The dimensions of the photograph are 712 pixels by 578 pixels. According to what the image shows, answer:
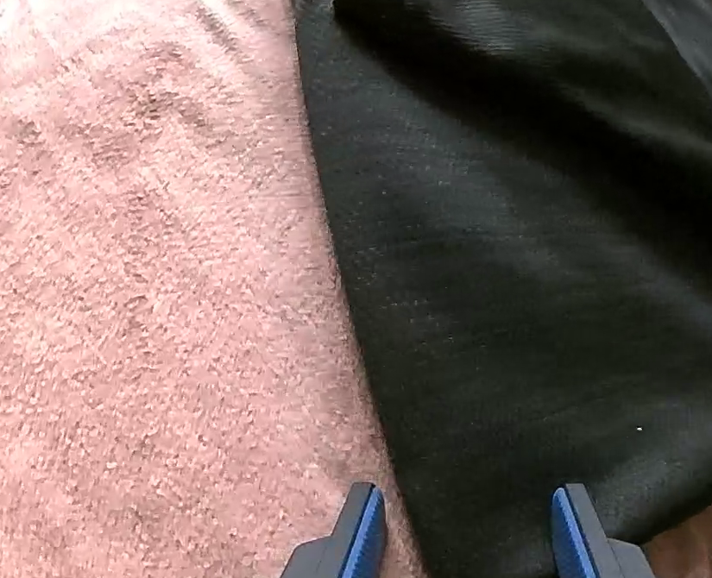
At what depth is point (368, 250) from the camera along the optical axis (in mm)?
127

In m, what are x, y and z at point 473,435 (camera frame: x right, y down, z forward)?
(0.027, 0.034, 0.116)

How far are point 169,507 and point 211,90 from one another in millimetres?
104

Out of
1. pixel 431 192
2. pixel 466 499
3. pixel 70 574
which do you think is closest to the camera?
pixel 70 574

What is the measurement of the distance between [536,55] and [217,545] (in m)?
0.155

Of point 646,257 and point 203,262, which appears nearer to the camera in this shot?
point 203,262

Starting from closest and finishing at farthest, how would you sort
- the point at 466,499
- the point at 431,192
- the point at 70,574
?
the point at 70,574 < the point at 466,499 < the point at 431,192

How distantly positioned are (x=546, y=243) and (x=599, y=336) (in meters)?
0.029

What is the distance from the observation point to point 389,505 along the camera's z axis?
0.112 metres

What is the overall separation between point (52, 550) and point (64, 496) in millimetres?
12

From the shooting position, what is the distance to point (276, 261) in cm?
12.5

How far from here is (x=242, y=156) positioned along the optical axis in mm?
131

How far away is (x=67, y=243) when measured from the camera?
0.113 meters

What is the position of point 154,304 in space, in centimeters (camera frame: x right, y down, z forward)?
(-4.6, 0.2, 11.4)

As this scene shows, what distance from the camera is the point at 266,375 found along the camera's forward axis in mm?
116

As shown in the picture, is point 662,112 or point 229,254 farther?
point 662,112

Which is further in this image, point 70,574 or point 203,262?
point 203,262

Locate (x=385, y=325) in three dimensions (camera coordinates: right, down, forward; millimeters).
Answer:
(7, 8, 122)

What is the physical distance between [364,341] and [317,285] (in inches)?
0.69

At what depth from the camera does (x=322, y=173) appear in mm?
132

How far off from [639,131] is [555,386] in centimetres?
8.7

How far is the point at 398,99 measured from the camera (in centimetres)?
14.2

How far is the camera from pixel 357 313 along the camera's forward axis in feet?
0.405
